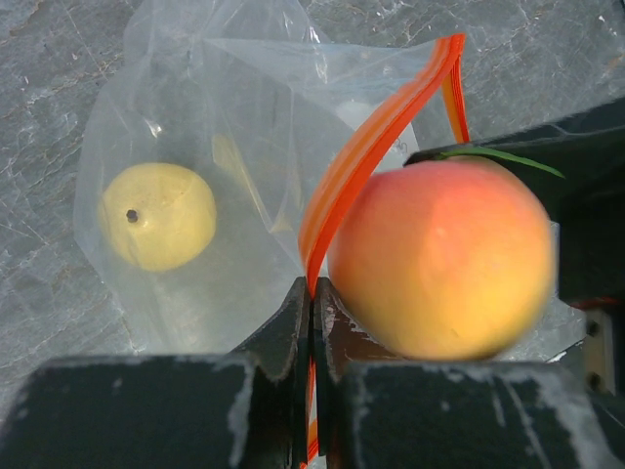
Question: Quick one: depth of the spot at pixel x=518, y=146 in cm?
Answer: Roughly 13.6cm.

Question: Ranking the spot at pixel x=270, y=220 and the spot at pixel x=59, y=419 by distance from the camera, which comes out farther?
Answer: The spot at pixel x=270, y=220.

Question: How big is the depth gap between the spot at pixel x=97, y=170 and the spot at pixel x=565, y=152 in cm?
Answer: Roughly 17.3cm.

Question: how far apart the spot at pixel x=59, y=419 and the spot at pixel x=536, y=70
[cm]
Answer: Roughly 48.3cm.

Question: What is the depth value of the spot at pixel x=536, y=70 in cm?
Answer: Roughly 39.8cm.

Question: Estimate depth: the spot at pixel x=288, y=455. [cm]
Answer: Roughly 6.2cm.

